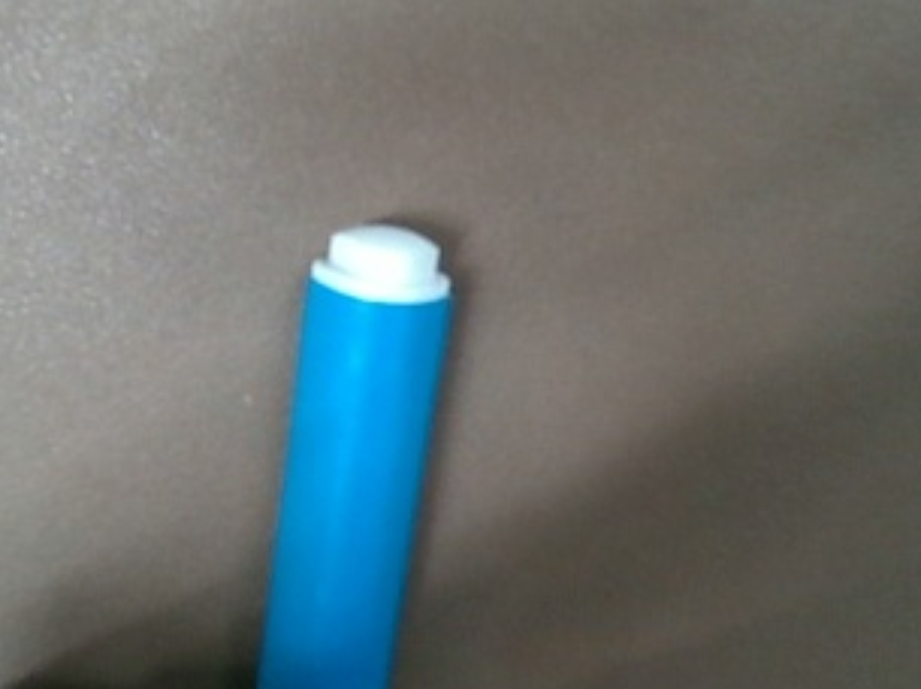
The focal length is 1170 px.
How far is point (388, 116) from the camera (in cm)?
13.0
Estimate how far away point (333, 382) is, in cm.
12.6
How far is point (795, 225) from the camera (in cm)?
12.7
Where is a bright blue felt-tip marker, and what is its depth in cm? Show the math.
Position in the image: (348, 621)
Endpoints: (264, 636), (392, 653)
Size in pixels = √((392 - 264)² + (653 - 636)²) = 129 px
True size ≈ 1.5 cm
Distance from the camera = focal length × true size / size in pixels = 1170 × 1.5 / 129 = 13.6 cm
